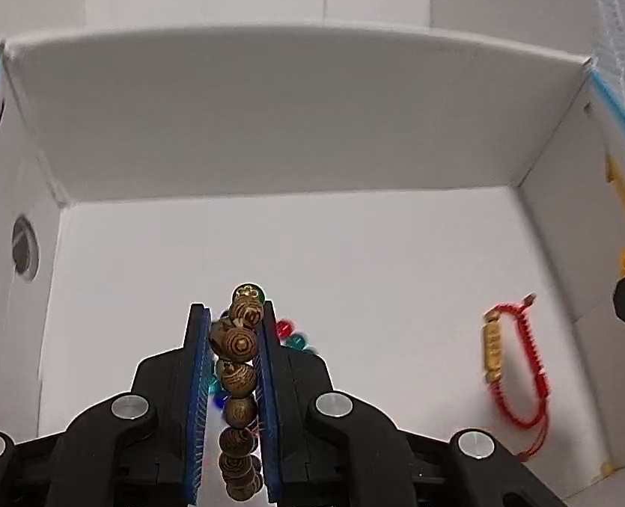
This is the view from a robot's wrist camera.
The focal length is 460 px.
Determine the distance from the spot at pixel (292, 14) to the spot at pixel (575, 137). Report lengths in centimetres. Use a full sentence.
The spot at pixel (575, 137) lies at a distance from the spot at pixel (292, 14) of about 27.3 centimeters.
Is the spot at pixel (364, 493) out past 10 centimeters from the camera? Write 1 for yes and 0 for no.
0
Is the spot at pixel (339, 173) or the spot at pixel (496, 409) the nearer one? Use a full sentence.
Measured from the camera, the closer of the spot at pixel (339, 173) and the spot at pixel (496, 409) is the spot at pixel (496, 409).
